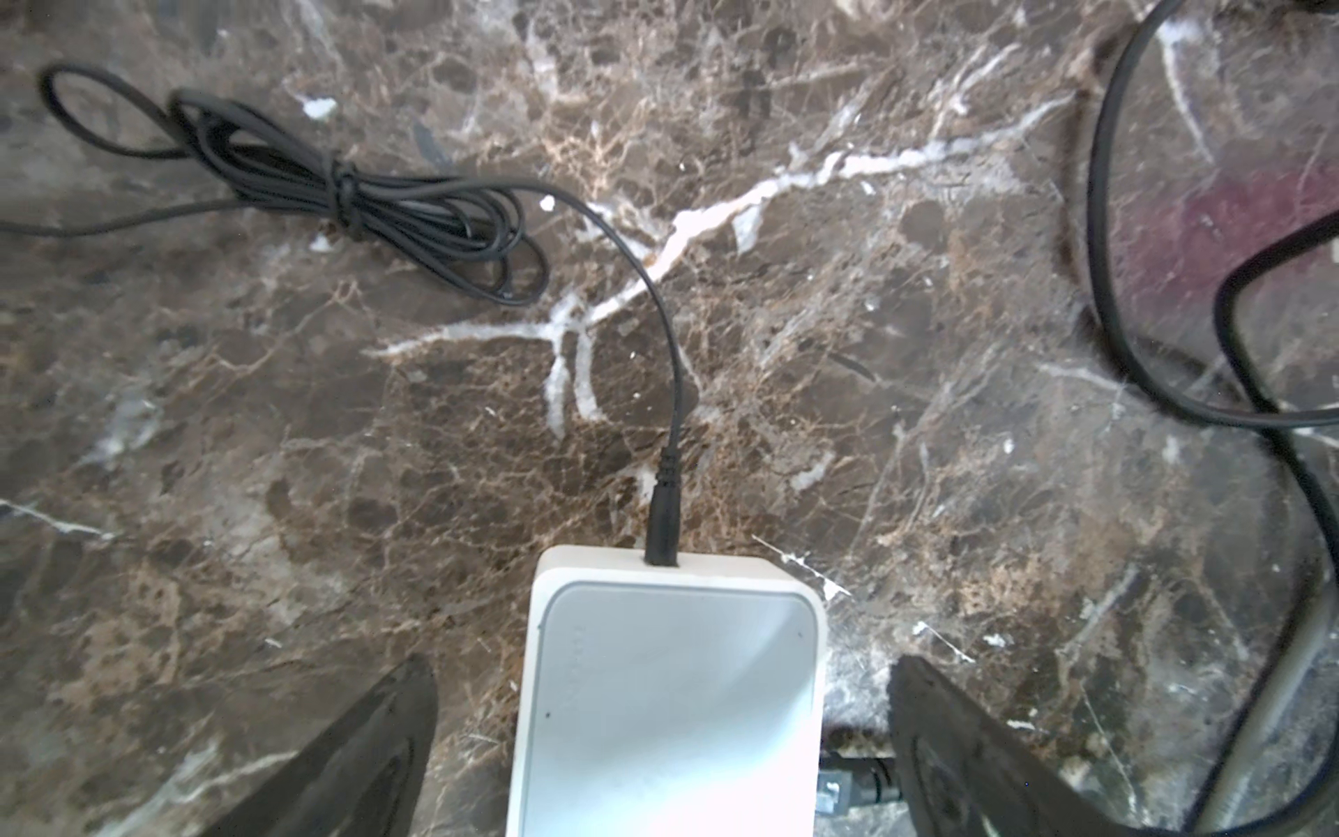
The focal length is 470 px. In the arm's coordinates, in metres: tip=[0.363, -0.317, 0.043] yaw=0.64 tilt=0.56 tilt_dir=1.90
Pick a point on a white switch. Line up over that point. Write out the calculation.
White switch: pixel (667, 696)
Going straight down, the gripper lands at: (654, 676)
Gap right in the picture ≈ 0.003 m
Gap up in the picture ≈ -0.004 m
Picture right, in the arm's axes = (cos(yaw), sin(yaw)) = (cos(0.64), sin(0.64)) = (0.802, 0.597)
Picture up, in the arm's axes = (-sin(yaw), cos(yaw)) = (-0.597, 0.802)
Move = gap right * picture right + gap up * picture up = 0.003 * (0.802, 0.597) + (-0.004) * (-0.597, 0.802) = (0.005, -0.001) m
New position = tip + move = (0.363, -0.317) + (0.005, -0.001) = (0.368, -0.318) m
Length of the move = sqrt(0.005^2 + (-0.001)^2) = 0.005 m
Lined up before moving (within 0.02 m)? 0.005 < 0.02, so yes
